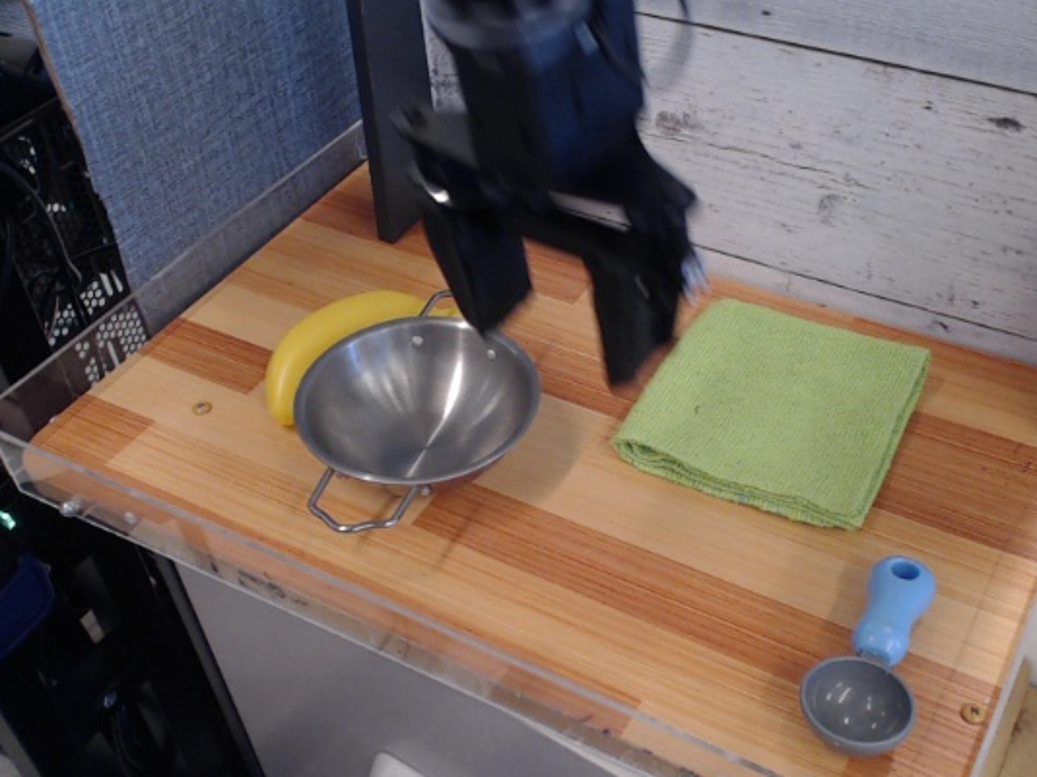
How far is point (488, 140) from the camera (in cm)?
31.6
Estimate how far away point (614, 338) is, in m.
0.33
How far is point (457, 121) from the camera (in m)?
0.35
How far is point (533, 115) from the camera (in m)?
0.30
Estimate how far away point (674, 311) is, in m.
0.35
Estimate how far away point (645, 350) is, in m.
0.35
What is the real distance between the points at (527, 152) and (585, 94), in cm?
2.2
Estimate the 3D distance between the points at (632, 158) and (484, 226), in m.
0.06
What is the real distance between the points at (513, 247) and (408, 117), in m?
0.05
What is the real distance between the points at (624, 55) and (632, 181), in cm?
3.6
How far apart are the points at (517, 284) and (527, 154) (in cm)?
7.8
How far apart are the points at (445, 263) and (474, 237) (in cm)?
1.2
